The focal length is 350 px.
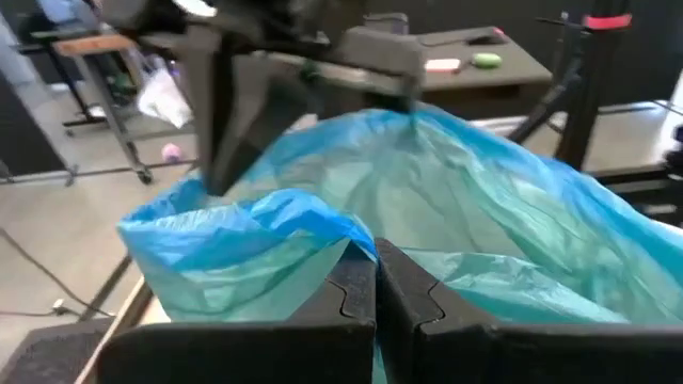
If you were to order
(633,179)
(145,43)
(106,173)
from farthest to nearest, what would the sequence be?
(106,173), (633,179), (145,43)

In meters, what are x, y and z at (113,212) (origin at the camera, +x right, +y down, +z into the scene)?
(-1.596, 0.119, 2.368)

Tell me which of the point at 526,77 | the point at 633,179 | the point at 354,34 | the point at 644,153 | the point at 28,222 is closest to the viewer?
the point at 354,34

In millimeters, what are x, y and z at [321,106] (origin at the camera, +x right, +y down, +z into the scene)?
(-13, -51, 198)

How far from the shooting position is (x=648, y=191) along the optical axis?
0.615 m

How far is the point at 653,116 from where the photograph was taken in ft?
8.006

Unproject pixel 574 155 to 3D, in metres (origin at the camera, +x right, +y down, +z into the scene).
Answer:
(0.385, -0.068, 0.572)

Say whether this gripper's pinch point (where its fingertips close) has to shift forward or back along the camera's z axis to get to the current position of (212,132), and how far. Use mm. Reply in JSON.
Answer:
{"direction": "forward", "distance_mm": 75}

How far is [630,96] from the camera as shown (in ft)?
8.046

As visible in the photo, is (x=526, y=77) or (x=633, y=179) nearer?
(x=633, y=179)

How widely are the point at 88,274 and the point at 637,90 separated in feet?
12.166

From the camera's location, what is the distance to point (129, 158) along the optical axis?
2.555m

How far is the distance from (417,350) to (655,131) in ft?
10.021

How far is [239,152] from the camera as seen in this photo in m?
0.185

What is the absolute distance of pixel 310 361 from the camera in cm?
3.6

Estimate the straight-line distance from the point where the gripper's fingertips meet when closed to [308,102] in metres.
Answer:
0.108

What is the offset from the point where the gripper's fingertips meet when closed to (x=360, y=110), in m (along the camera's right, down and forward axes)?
(-0.001, -0.070, 0.098)

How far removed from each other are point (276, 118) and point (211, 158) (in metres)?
0.041

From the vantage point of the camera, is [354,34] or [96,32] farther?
[96,32]

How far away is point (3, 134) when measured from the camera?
272.1cm

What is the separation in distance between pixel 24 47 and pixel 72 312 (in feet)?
10.029

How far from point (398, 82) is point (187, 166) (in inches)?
116.93

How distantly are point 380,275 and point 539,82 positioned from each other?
2.921ft

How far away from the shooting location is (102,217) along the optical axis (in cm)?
233.3

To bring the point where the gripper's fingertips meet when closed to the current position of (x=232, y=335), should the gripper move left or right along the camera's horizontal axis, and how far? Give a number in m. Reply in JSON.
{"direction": "left", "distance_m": 0.021}

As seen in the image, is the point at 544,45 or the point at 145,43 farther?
the point at 544,45

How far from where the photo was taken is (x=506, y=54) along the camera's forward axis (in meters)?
0.955
